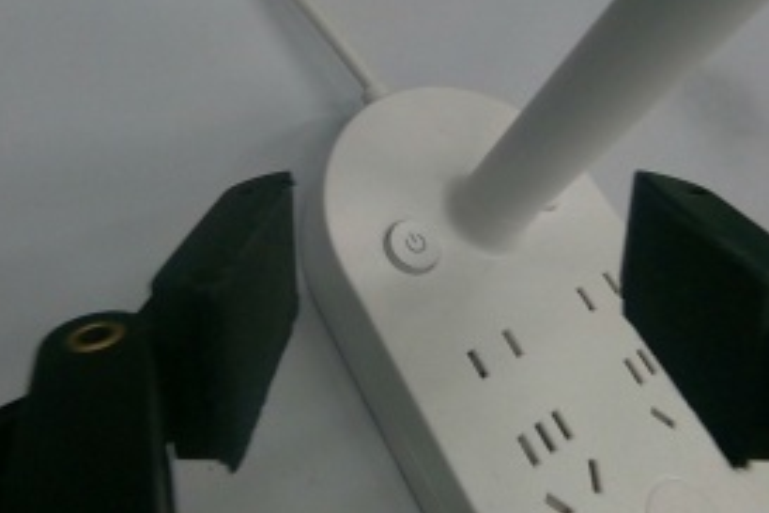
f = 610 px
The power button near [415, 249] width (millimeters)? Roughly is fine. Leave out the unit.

13

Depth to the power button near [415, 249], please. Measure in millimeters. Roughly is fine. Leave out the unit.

171

